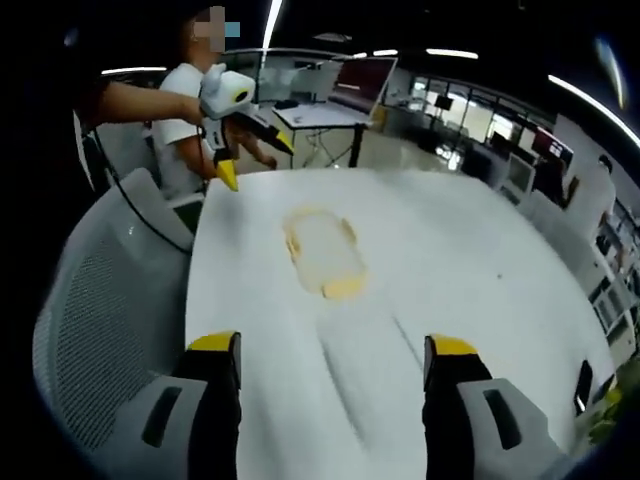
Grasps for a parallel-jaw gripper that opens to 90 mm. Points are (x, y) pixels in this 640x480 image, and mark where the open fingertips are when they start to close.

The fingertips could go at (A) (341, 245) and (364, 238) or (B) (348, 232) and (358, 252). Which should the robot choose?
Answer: A

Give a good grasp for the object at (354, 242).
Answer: [[340, 245], [357, 232]]

